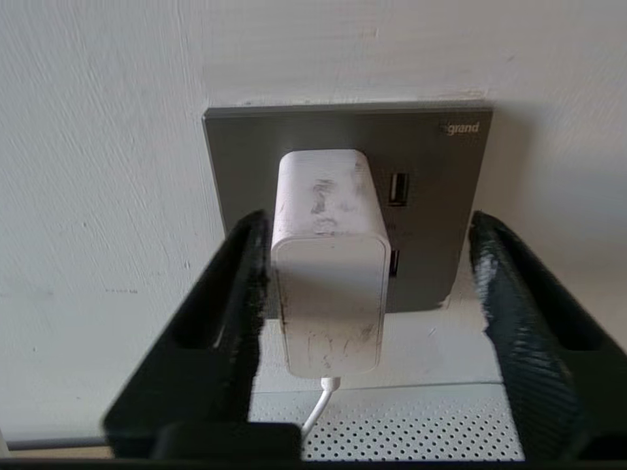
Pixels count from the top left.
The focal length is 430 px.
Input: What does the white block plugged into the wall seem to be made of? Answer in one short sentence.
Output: It seems to be made of plastic.
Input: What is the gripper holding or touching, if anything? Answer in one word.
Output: Nothing
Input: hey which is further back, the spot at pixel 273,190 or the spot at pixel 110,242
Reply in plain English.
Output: The spot at pixel 110,242, by depth.
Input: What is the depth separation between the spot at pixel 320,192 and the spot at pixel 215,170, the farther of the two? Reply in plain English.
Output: Approximately 0.9 inches.
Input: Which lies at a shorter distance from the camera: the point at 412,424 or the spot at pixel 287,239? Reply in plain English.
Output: The closer one is the spot at pixel 287,239.
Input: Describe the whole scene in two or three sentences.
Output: A scuffed white power adapter is plugged into a dark grey socket plate on a white painted wall, with a white cable coming out of its lower end. Two black gripper fingers reach in from the left and right. Below the socket is a white surface with rows of small dark holes.
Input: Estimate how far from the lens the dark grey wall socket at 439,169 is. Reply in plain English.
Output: Estimated at 5.6 inches.
